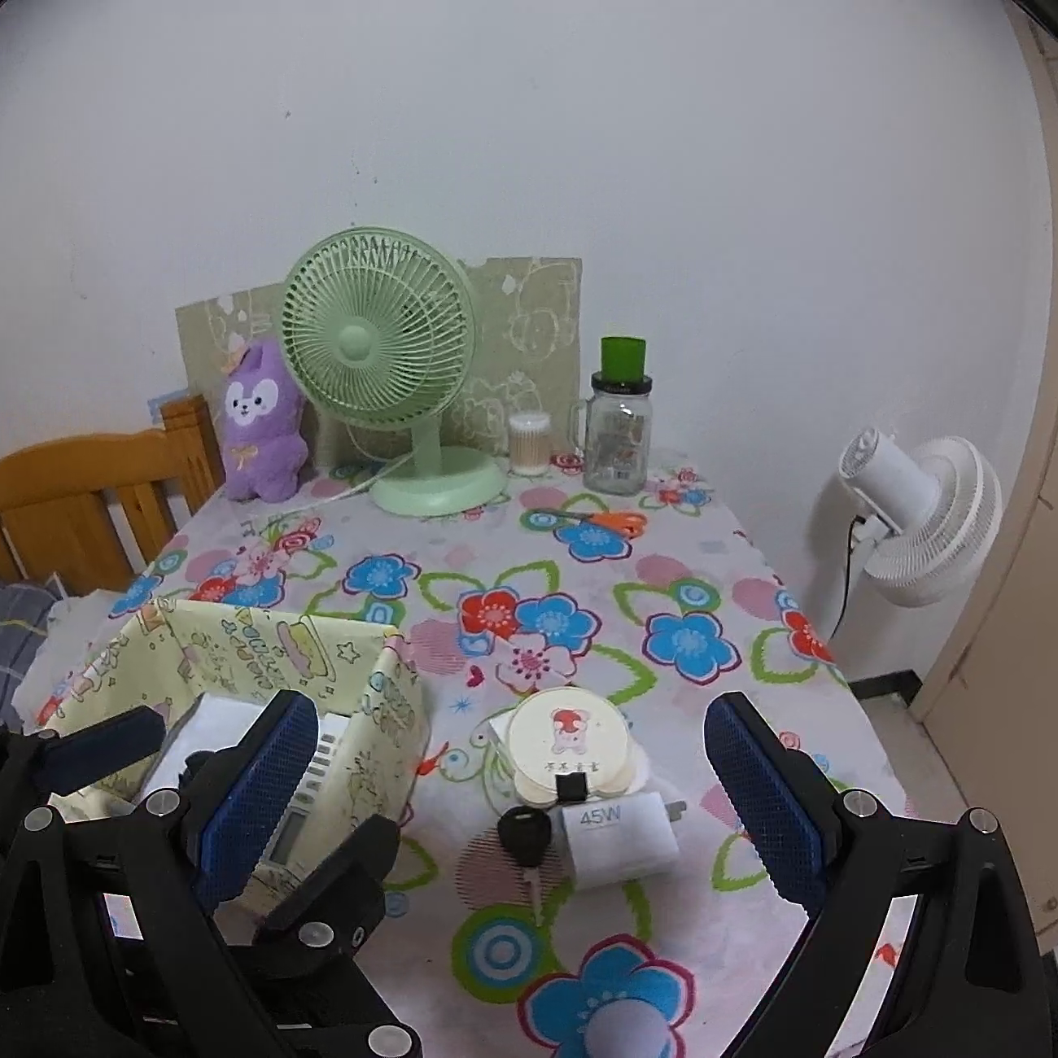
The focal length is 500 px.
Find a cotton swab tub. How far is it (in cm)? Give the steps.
Location: (528, 444)
Opposite edges: (529, 411), (531, 475)
Size in pixels = sqrt((531 - 529)^2 + (475 - 411)^2) = 64 px
Real size: about 8.4 cm
Depth = focal length * real size / size in pixels = 500 * 8.4 / 64 = 65.6 cm
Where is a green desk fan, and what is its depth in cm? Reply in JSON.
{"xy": [384, 351], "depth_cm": 42.4}
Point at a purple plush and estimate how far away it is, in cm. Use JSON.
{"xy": [262, 432], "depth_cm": 57.9}
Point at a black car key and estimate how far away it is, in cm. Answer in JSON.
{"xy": [526, 835], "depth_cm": 24.9}
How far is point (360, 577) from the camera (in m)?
0.470
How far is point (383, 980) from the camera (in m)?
0.178
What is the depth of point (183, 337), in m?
0.587
